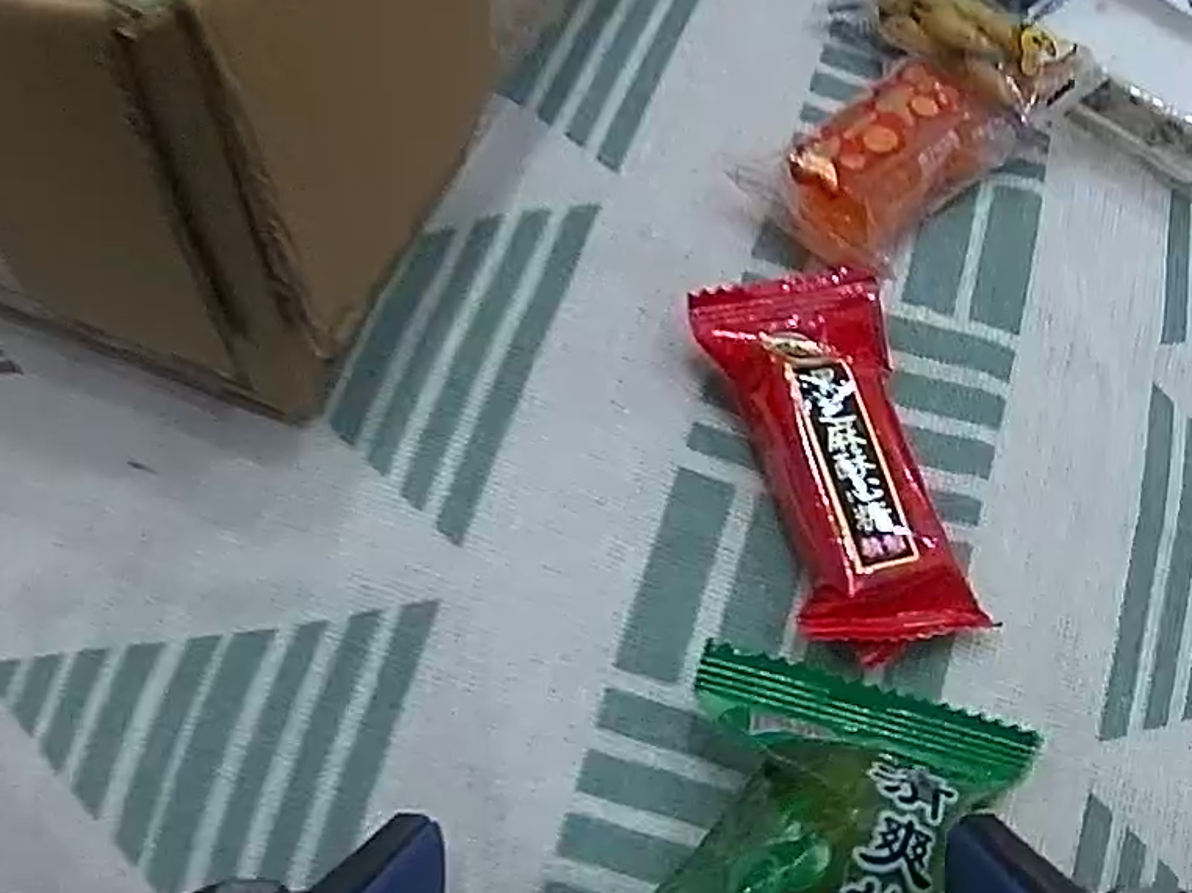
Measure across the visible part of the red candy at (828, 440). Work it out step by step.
Physical size ~ 6.6 cm
Opposite edges: (775, 279), (898, 650)
Size in pixels = sqrt((898 - 775)**2 + (650 - 279)**2) = 391 px
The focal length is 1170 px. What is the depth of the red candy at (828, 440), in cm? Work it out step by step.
Depth = focal length * physical size / size in pixels = 1170 * 6.6 / 391 = 19.7 cm
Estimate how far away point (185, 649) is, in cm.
17.1
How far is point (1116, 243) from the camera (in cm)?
22.2
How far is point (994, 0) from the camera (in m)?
0.252
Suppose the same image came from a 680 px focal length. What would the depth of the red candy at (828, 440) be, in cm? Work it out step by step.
Depth = focal length * physical size / size in pixels = 680 * 6.6 / 391 = 11.5 cm
